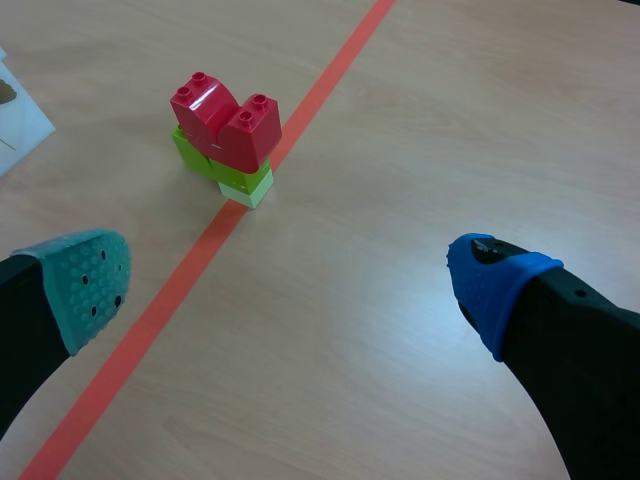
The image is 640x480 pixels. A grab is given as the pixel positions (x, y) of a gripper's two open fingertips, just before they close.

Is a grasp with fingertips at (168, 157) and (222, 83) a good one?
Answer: Yes

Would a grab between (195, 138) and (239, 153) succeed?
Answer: No

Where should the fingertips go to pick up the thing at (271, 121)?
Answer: [[171, 115], [280, 157]]

